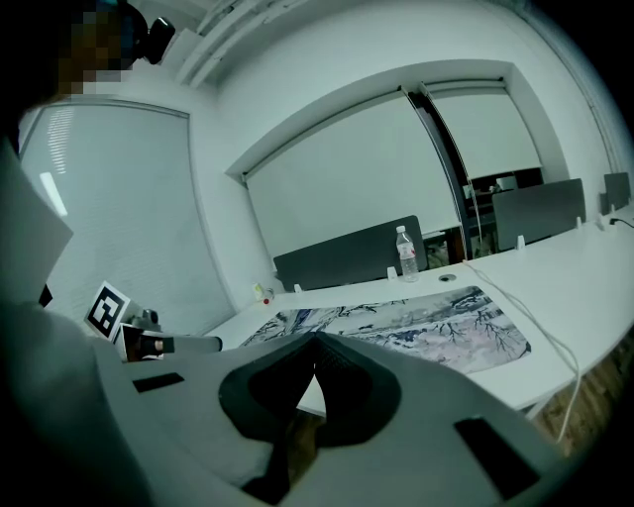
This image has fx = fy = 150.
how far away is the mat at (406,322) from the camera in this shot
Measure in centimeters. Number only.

34.7

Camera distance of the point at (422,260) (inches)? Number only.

22.0

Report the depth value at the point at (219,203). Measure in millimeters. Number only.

910

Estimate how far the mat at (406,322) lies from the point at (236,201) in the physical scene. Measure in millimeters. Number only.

1260

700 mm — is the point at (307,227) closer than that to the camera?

no

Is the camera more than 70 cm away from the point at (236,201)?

yes

